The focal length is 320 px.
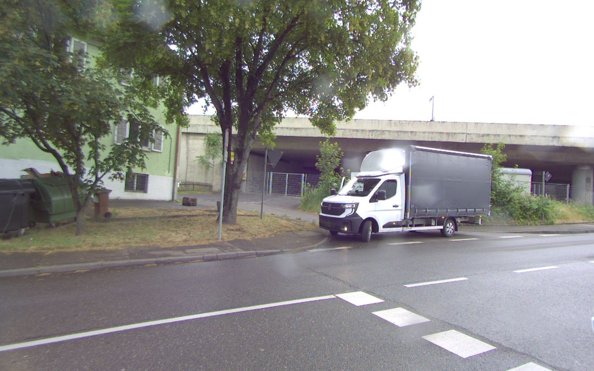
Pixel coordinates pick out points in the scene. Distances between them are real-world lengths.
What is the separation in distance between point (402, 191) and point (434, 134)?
20.3 meters

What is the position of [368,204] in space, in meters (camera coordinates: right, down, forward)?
(2.34, 0.59, 10.63)

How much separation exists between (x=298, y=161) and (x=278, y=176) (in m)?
6.15

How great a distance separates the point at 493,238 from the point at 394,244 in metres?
4.48

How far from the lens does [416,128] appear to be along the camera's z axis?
2931cm

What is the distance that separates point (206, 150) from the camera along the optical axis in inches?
1271

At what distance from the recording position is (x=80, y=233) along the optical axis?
861cm

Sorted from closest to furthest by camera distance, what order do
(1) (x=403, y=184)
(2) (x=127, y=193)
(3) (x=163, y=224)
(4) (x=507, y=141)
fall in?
(3) (x=163, y=224)
(1) (x=403, y=184)
(2) (x=127, y=193)
(4) (x=507, y=141)

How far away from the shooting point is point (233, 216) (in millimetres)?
12376

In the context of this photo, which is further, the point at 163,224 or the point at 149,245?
the point at 163,224

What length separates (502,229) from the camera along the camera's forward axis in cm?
1511

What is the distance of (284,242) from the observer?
9.28 meters

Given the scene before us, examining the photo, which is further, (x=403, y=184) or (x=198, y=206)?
(x=198, y=206)

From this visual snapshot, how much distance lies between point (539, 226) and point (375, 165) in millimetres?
10520

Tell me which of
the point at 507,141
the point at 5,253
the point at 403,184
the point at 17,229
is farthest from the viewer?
the point at 507,141

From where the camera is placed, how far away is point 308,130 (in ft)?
101

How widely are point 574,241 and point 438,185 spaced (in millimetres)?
4854

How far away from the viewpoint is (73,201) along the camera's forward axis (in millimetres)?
8706

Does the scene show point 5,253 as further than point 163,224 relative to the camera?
No

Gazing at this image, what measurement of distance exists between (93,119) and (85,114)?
358mm

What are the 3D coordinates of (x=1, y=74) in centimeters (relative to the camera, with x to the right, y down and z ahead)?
(-522, -189, 569)

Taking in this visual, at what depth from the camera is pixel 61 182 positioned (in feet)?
29.8

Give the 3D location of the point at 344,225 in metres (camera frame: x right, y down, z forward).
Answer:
(1.56, 1.25, 10.46)
